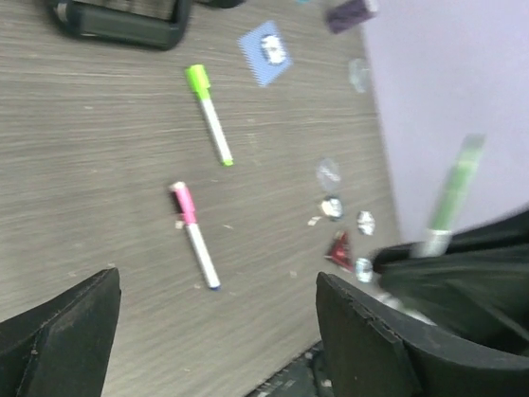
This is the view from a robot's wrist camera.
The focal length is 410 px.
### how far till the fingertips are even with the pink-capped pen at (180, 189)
7.5 inches

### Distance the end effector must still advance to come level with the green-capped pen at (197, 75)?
12.0 inches

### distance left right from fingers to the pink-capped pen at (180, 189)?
left 1.5 inches

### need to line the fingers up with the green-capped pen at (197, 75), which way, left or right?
left

